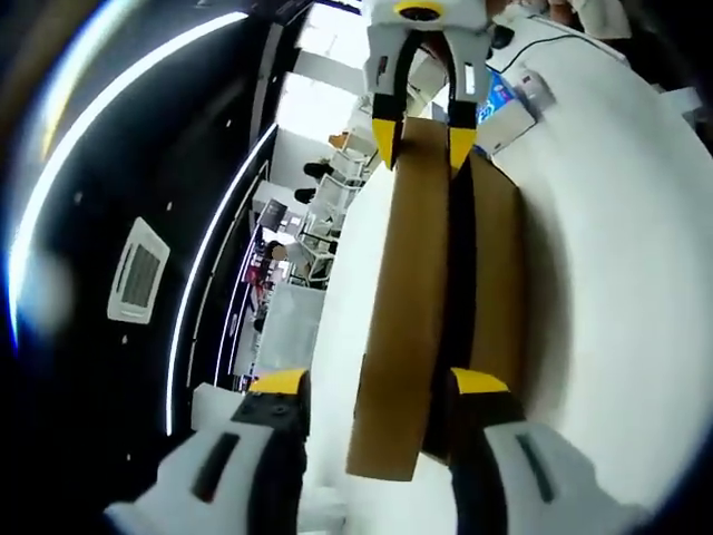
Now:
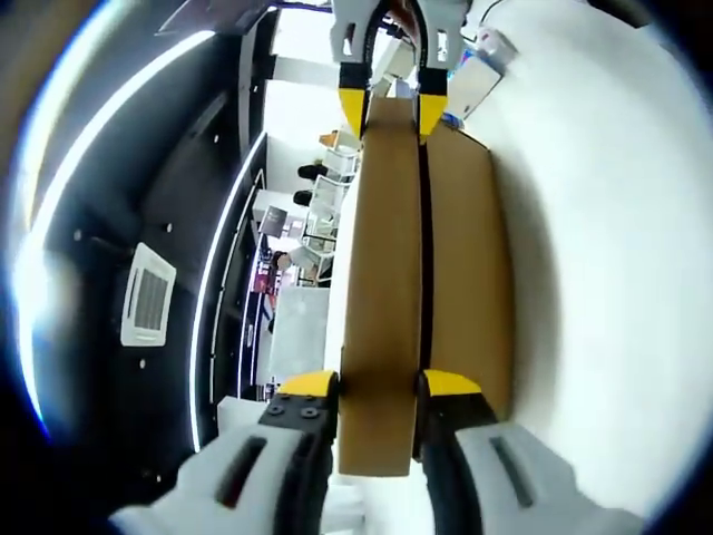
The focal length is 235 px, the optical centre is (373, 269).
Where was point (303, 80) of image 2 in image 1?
[323, 78]
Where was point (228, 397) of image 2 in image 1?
[205, 384]
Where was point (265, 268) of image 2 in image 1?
[258, 260]
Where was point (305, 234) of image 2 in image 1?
[302, 232]
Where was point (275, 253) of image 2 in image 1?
[268, 246]
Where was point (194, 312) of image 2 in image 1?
[182, 294]
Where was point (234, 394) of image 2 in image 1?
[211, 381]
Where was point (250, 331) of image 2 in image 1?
[233, 320]
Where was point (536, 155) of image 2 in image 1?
[559, 206]
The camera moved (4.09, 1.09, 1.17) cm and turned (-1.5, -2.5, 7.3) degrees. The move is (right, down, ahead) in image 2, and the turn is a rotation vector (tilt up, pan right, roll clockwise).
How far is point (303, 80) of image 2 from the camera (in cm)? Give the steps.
Same point in image 1: (323, 78)
Lens distortion: too large to triangulate
Depth ≈ 334.9 cm
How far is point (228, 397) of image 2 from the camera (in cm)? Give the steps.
Same point in image 1: (205, 384)
Lens distortion: too large to triangulate
Depth ≈ 426.3 cm
